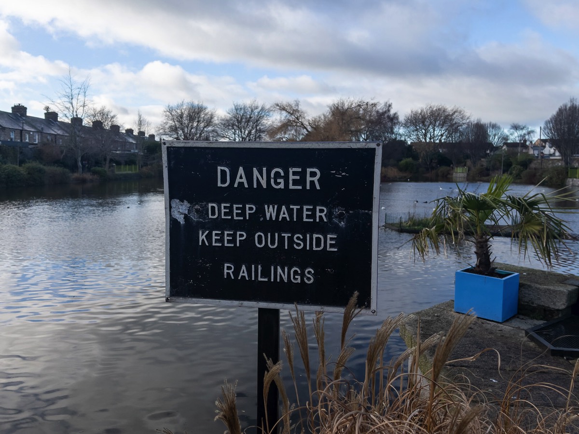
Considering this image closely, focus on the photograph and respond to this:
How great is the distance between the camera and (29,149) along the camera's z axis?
173 ft

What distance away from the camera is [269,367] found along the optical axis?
242cm

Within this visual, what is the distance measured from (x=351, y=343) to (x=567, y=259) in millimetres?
9531

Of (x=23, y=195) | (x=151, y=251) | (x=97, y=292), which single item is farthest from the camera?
(x=23, y=195)

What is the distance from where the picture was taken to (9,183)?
4016 cm

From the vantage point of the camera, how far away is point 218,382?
590cm

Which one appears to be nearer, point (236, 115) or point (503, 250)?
point (503, 250)

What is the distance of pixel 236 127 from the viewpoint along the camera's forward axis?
6906 centimetres

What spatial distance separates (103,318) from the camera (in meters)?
8.24

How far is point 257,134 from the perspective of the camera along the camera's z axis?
6494 centimetres

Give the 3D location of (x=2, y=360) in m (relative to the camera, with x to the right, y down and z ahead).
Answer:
(-3.81, 1.91, 6.38)

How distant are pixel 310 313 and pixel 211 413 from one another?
4064 millimetres

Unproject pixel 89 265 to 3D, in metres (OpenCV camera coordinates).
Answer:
(-5.27, 1.28, 12.72)

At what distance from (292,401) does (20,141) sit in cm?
6753

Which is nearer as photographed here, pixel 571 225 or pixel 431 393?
pixel 431 393

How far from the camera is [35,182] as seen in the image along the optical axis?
4375 cm

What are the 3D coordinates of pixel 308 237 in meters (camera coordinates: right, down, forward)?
(0.10, 0.11, 2.62)

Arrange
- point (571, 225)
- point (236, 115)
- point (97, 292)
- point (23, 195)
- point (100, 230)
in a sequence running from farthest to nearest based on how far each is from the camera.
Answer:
point (236, 115) → point (23, 195) → point (571, 225) → point (100, 230) → point (97, 292)

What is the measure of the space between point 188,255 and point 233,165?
58 cm

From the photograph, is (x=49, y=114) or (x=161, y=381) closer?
(x=161, y=381)

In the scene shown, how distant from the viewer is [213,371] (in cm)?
620

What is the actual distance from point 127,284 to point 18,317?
2.63 meters

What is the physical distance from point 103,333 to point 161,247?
8590 millimetres
